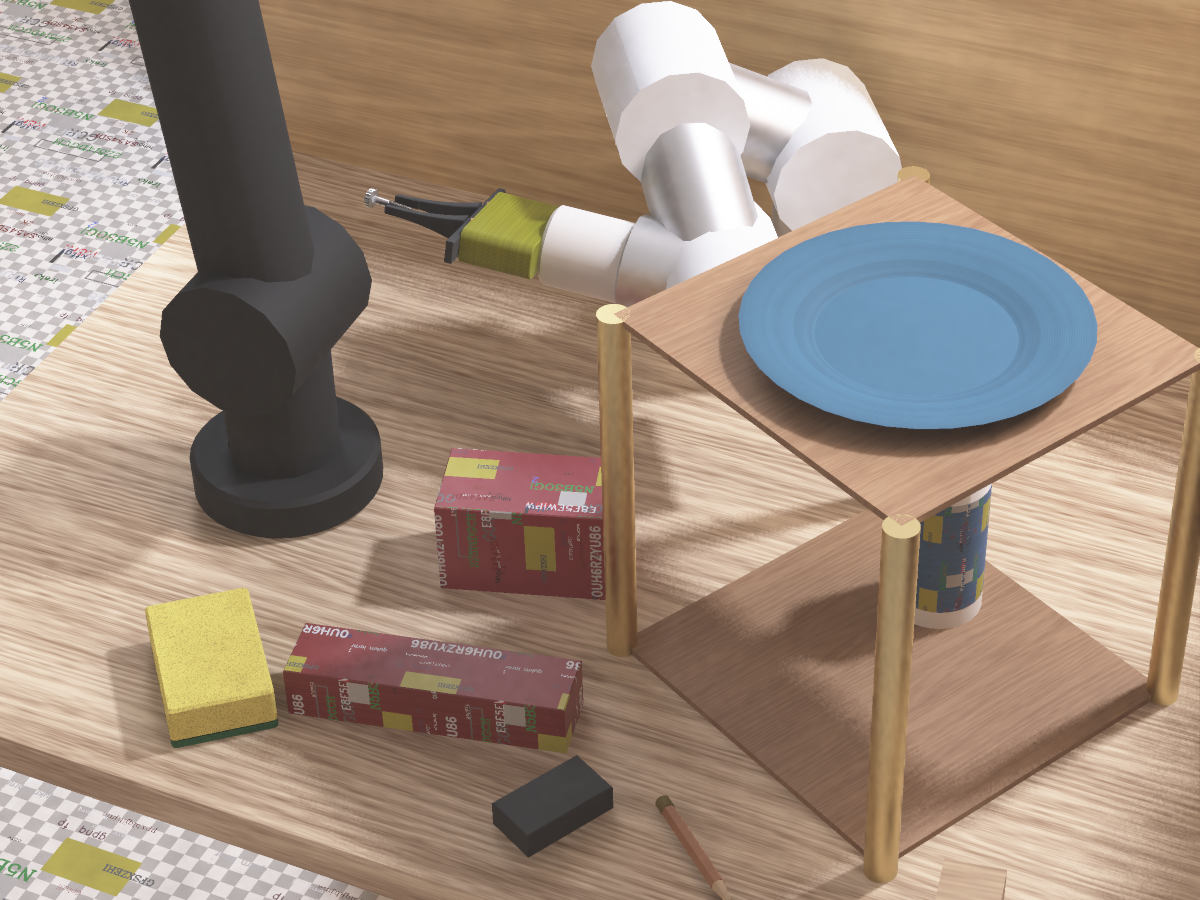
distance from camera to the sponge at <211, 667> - 1.74 m
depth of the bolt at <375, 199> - 1.92 m
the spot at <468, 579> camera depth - 1.84 m
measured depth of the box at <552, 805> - 1.65 m
